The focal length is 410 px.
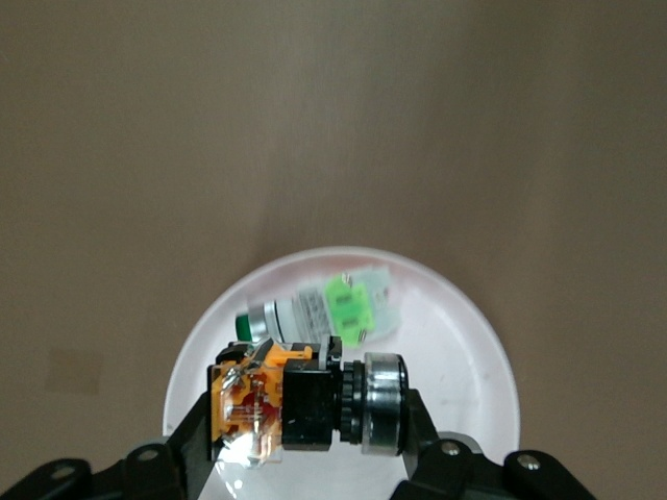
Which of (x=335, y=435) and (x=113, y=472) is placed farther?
(x=335, y=435)

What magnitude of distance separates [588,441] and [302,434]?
188 millimetres

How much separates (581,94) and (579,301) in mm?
124

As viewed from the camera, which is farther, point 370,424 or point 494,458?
point 494,458

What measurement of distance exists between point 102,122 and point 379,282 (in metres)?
0.181

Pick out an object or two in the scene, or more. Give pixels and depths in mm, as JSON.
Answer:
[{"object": "small white plate", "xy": [459, 343], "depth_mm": 227}, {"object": "orange switch", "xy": [303, 407], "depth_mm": 134}, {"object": "green marking", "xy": [350, 304], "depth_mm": 198}]

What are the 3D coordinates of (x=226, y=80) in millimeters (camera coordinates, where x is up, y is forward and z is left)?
(100, 232, 63)

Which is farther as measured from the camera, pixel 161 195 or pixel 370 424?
pixel 161 195

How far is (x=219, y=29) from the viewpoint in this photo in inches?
9.17

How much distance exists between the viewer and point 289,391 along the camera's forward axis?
0.438ft

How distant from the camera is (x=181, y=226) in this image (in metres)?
0.227

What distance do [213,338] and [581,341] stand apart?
8.20 inches

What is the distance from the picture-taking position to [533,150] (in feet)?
0.776

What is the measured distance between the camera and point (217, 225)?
0.228 meters

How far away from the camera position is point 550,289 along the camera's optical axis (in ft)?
0.765

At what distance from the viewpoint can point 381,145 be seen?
0.766 ft

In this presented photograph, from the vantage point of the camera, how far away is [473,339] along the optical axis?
8.77 inches

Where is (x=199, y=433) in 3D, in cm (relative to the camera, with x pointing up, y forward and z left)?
(-5.9, 13.1, 4.5)
